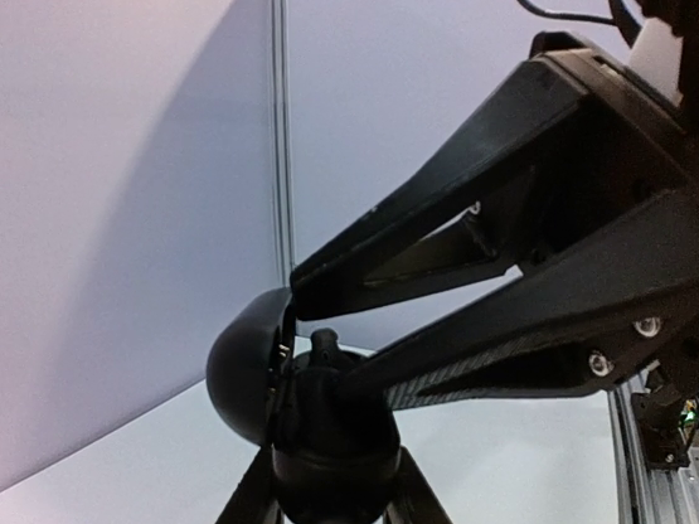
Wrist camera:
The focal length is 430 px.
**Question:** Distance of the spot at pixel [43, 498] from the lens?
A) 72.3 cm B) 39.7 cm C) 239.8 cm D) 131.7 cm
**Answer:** B

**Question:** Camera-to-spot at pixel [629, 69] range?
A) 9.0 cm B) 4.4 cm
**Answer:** A

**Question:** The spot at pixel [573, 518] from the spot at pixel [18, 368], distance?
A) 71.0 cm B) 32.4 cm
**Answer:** A

